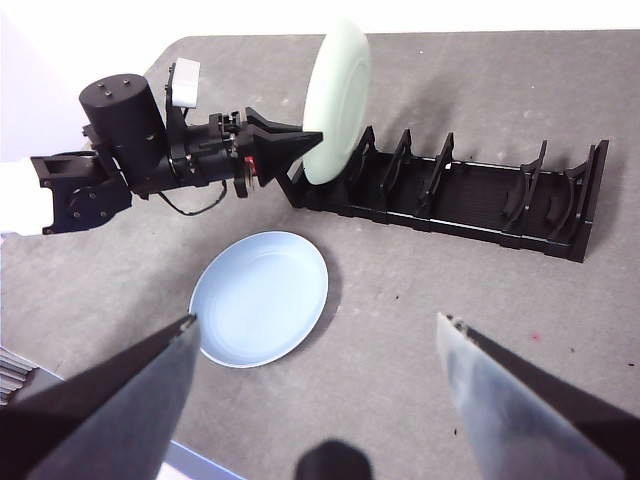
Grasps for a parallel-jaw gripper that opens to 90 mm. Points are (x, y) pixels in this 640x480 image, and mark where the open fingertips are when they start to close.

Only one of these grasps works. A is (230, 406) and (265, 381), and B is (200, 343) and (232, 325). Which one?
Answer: B

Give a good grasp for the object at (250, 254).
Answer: [[201, 335], [231, 314]]

